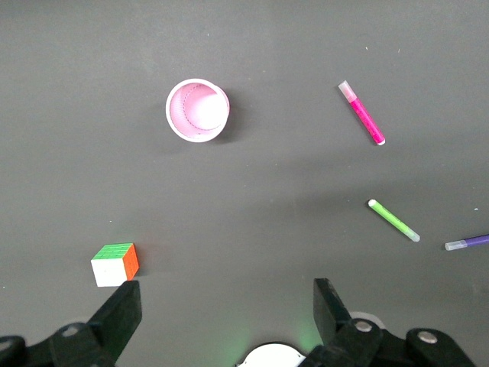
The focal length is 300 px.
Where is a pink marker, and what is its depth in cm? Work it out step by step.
Position in the image: (357, 106)
Opposite edges: (342, 82), (383, 144)
Apparent size = sqrt((383 - 342)^2 + (144 - 82)^2) = 74 px
Actual size: about 13.2 cm
Distance = focal length * actual size / apparent size = 300 * 13.2 / 74 = 53.5 cm
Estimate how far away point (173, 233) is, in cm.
59.5
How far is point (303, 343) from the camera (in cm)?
67.9
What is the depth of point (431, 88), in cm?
50.8
